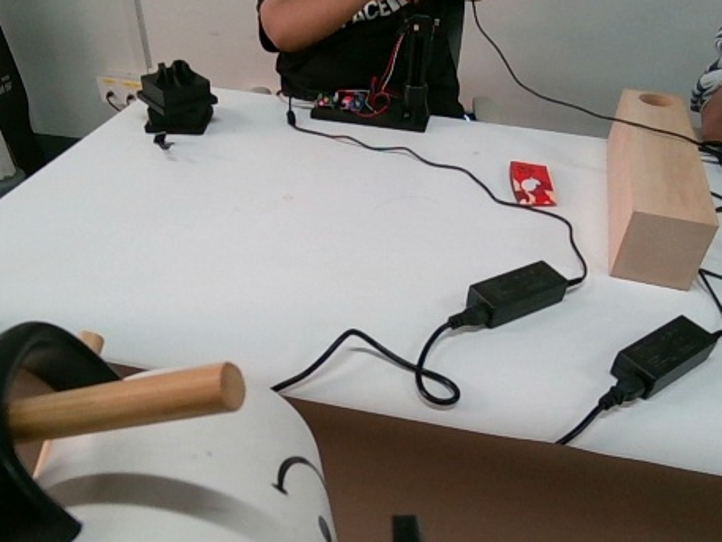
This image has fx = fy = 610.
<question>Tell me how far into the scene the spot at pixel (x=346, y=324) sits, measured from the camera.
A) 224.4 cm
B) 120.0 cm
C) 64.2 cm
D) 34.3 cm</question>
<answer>C</answer>
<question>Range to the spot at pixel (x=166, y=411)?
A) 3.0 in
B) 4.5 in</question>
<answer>B</answer>
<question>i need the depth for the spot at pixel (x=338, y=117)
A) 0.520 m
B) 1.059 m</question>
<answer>B</answer>
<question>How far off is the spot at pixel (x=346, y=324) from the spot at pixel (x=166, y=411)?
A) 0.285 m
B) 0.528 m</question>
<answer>B</answer>
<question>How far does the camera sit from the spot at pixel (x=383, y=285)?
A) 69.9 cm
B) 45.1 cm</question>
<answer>A</answer>
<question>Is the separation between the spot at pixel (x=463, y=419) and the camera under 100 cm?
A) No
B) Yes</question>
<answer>B</answer>
